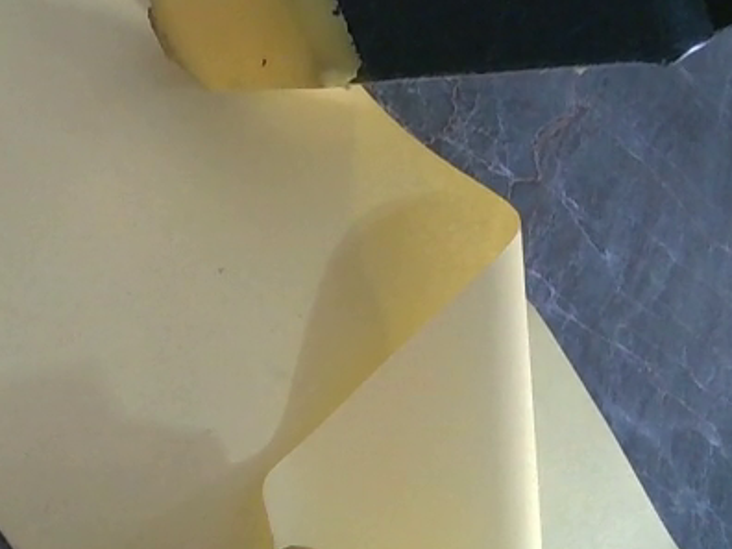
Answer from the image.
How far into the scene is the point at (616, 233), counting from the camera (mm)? 173 mm
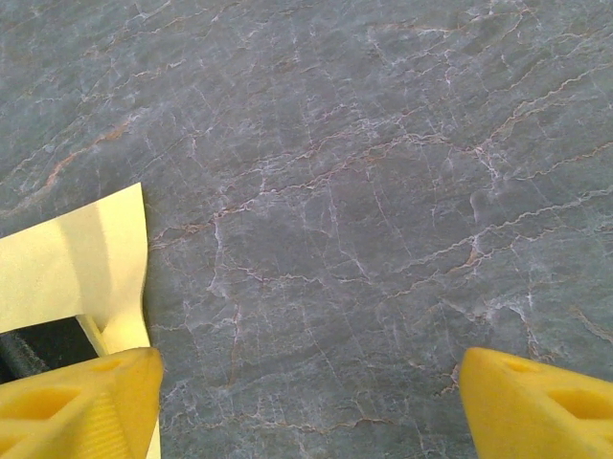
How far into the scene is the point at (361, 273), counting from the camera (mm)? 183 mm
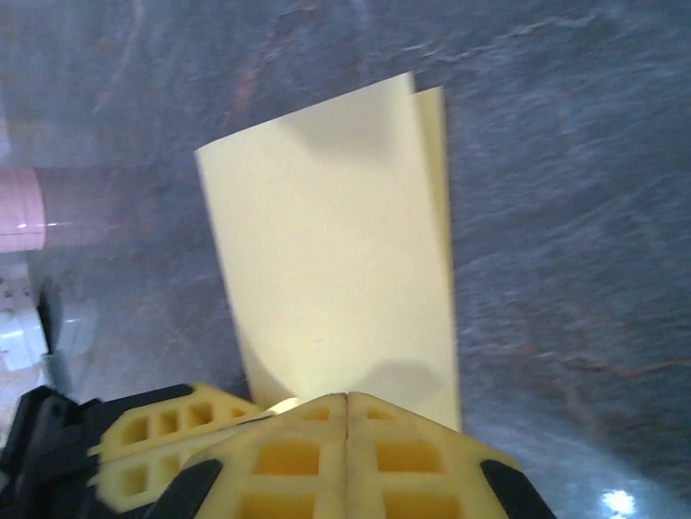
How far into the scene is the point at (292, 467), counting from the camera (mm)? 73 mm
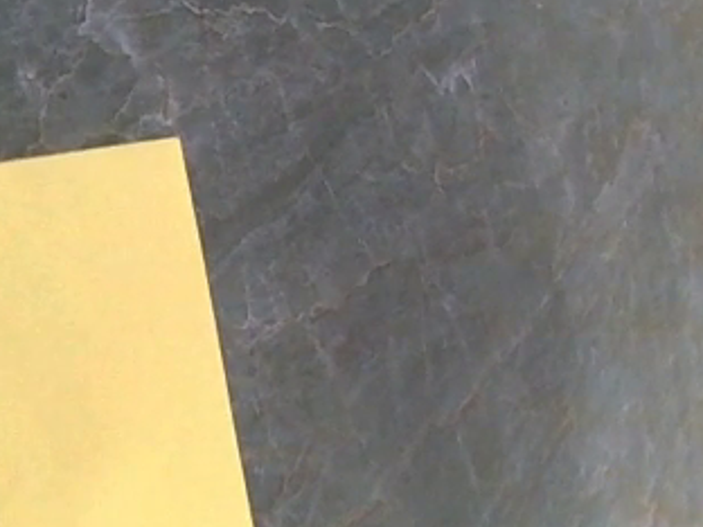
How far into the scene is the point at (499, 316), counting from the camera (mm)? 300 mm
